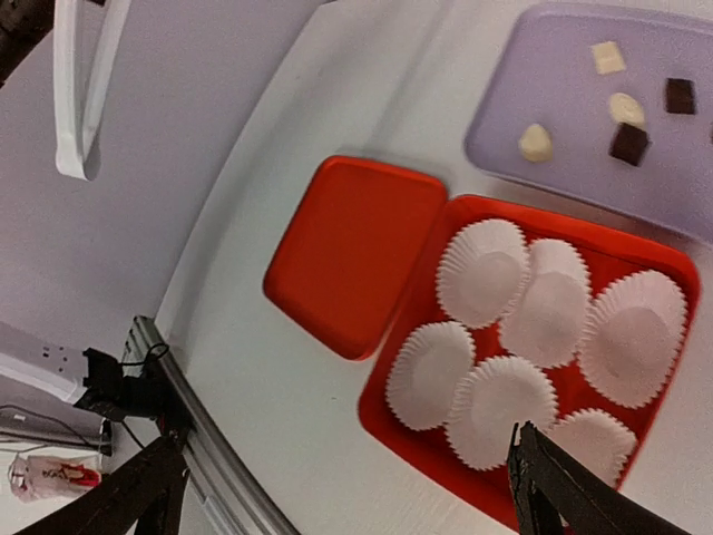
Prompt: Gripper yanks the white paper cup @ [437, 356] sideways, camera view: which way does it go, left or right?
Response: Left

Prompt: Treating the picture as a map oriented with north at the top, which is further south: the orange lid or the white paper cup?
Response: The white paper cup

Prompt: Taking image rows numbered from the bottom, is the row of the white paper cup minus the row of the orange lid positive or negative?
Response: Negative

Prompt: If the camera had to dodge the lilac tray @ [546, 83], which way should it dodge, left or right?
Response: Left

